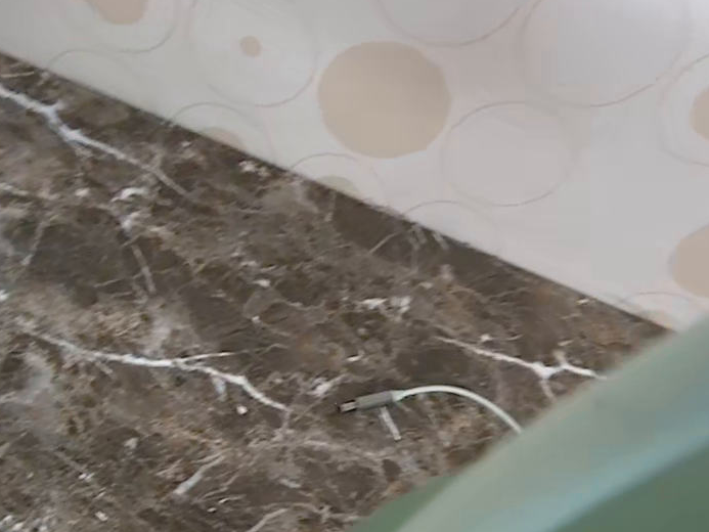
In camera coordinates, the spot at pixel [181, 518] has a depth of 0.44 m.
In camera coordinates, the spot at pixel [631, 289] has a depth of 0.68 m.
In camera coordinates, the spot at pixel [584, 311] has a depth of 0.67 m.
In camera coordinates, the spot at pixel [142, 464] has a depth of 0.45 m.
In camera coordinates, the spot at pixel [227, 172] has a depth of 0.60 m.
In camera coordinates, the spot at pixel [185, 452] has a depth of 0.46 m.
